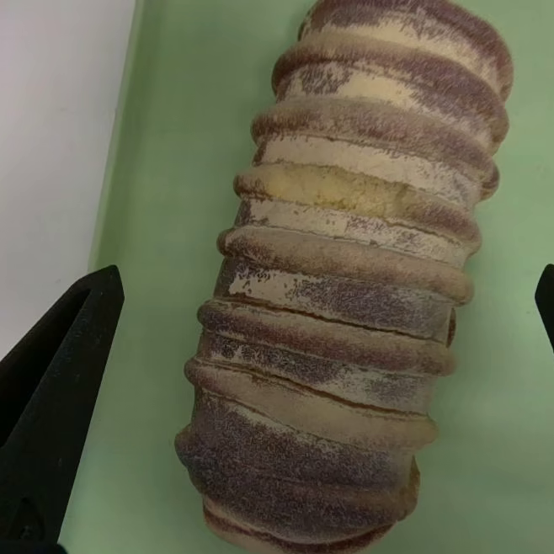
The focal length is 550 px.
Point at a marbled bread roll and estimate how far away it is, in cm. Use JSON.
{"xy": [319, 363], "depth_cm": 12.9}
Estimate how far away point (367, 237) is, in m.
0.129
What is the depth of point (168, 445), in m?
0.178
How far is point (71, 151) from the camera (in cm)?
19.1
